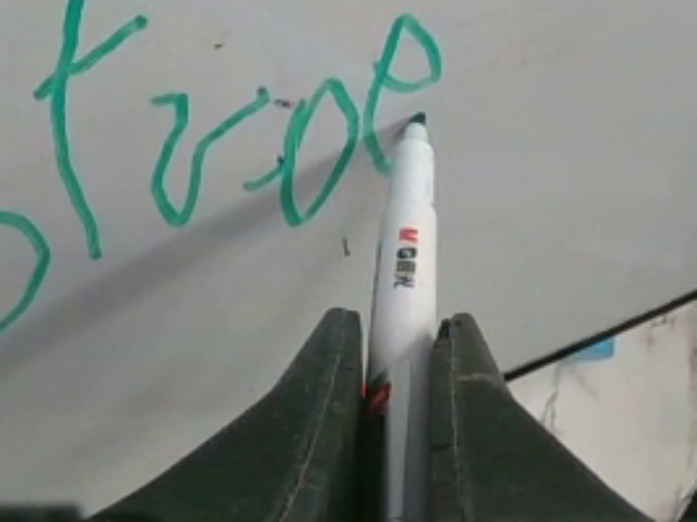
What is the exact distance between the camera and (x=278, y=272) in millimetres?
220

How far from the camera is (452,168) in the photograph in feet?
0.735

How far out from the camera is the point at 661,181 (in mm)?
275

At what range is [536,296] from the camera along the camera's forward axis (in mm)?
283

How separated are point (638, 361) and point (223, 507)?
36.4 cm

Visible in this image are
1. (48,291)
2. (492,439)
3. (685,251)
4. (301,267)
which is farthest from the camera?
(685,251)

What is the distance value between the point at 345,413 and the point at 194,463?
0.066 ft

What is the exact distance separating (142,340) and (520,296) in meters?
0.110

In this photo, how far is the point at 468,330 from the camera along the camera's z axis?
0.143m

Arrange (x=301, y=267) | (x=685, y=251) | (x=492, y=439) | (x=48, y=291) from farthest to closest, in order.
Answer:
1. (x=685, y=251)
2. (x=301, y=267)
3. (x=48, y=291)
4. (x=492, y=439)

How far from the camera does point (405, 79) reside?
7.77 inches

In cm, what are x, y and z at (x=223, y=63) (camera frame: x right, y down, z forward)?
(-2.1, -3.3, 17.4)

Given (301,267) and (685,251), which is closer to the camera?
(301,267)

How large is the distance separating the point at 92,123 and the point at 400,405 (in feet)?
0.271

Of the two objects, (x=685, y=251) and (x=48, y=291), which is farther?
(x=685, y=251)

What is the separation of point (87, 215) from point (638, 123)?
0.137 meters

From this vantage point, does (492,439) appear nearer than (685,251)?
Yes

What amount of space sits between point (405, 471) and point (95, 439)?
15.0 centimetres

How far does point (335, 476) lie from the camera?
92 millimetres

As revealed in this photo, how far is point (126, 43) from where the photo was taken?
162 mm

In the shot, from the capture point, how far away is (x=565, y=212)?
261 mm

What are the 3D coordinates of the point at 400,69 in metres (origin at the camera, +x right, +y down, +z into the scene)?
(0.010, -0.037, 0.195)

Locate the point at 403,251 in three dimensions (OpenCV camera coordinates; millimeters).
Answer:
(9, -2, 162)
